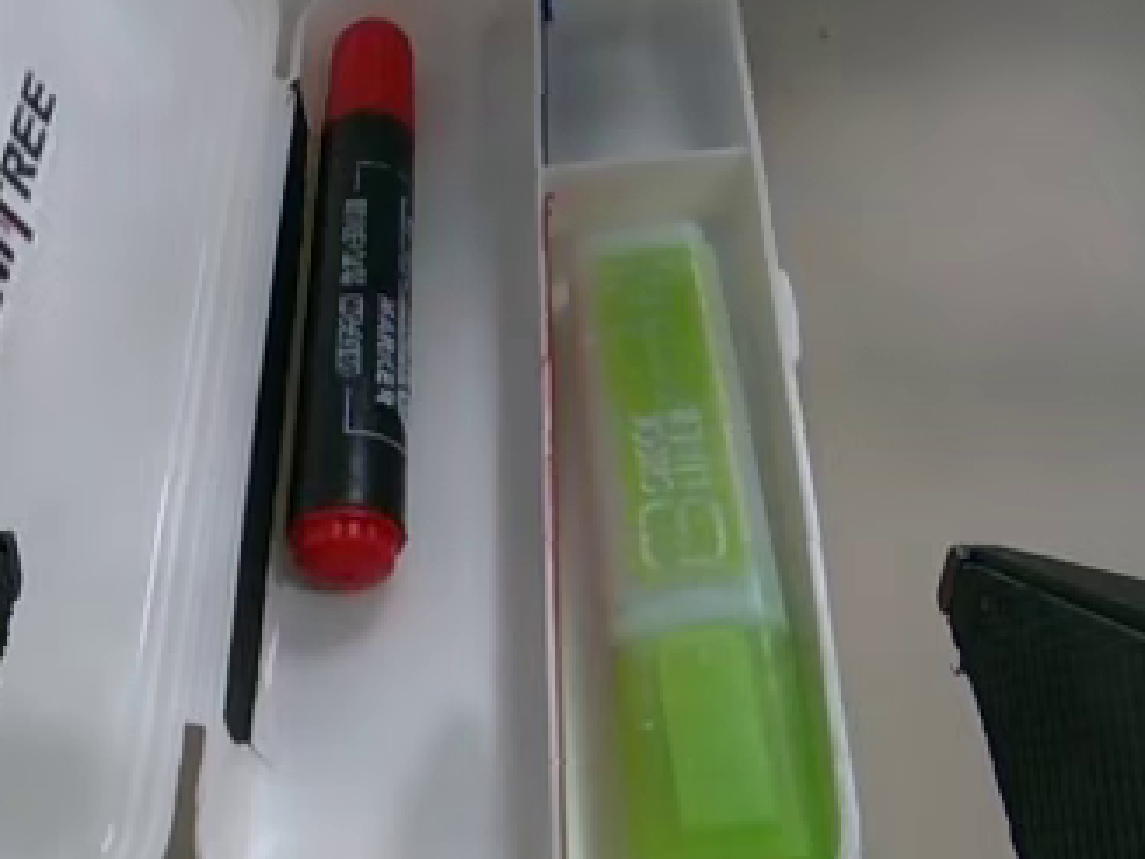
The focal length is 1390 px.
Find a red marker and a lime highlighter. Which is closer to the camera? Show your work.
Red marker: pixel (343, 529), depth ≈ 21.4 cm
Lime highlighter: pixel (717, 731), depth ≈ 18.6 cm
Depths: 18.6 < 21.4
Closer to the camera: lime highlighter
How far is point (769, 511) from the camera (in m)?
0.21
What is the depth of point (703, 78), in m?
0.27
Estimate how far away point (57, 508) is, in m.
0.19
